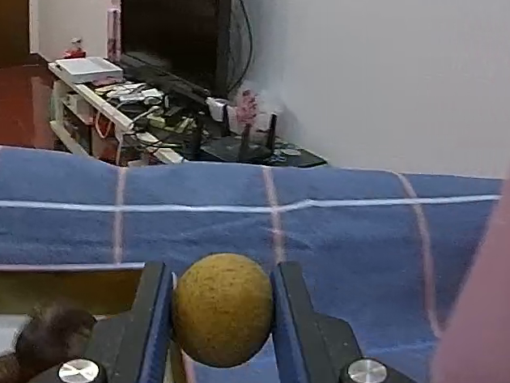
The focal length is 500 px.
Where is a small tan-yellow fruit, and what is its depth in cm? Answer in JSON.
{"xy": [223, 308], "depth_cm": 10.5}
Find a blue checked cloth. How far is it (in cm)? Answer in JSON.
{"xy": [373, 240], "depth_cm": 27.3}
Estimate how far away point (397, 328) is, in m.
0.253
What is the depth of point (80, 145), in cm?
219.9
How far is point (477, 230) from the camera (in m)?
0.278
